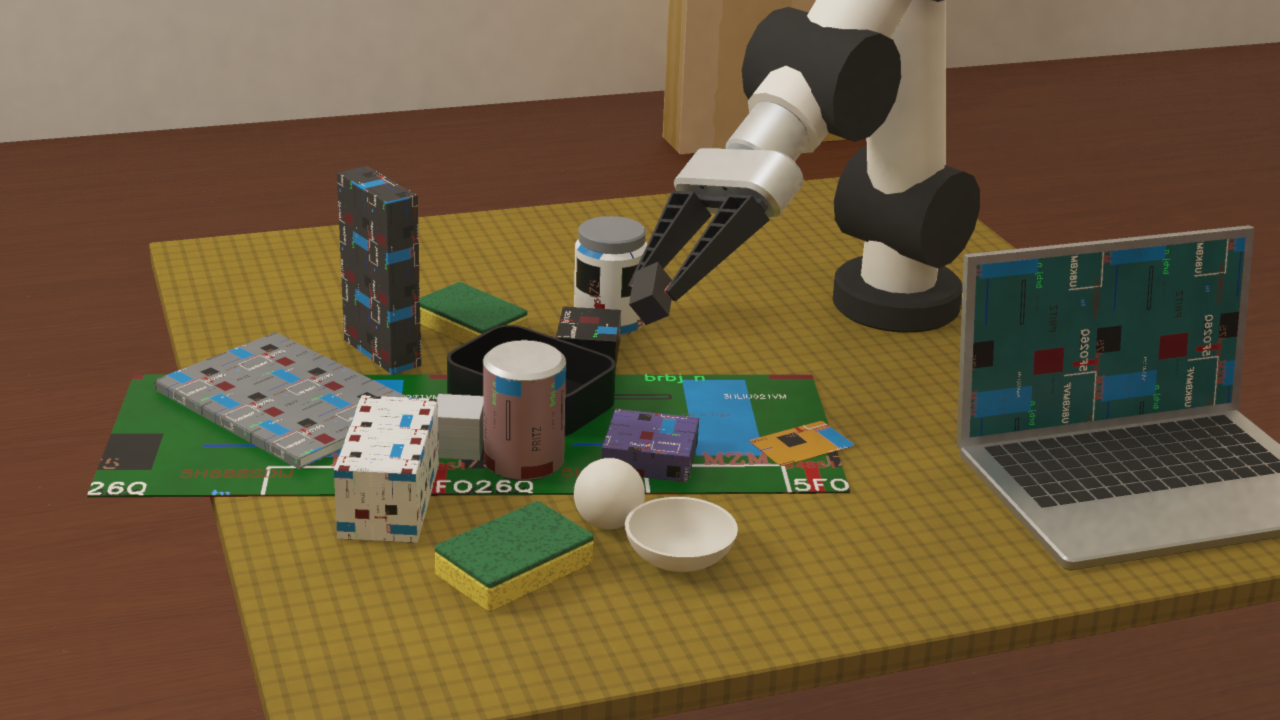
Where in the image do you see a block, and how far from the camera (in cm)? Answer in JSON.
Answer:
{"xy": [650, 294], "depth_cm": 167.9}

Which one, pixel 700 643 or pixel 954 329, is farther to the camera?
pixel 954 329

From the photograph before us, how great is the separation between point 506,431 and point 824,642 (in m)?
0.359

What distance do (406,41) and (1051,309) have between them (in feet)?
9.804

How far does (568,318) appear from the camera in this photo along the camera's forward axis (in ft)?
6.171

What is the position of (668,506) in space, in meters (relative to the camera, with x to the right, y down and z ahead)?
(0.025, 0.127, 1.586)

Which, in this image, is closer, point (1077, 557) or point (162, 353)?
point (1077, 557)

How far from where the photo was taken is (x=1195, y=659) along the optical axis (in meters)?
2.582

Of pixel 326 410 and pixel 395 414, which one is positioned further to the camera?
pixel 326 410

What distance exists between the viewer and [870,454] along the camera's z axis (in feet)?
5.675

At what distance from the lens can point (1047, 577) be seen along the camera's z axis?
155.2cm

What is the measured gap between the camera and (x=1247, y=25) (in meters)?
5.256

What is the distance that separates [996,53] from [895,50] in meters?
3.358

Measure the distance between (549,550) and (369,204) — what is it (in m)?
0.451

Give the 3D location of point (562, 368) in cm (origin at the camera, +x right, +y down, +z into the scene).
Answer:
(-6.9, 0.8, 162.9)

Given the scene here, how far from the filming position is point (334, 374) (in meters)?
1.808

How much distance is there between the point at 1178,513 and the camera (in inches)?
64.17

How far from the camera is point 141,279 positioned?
11.778ft
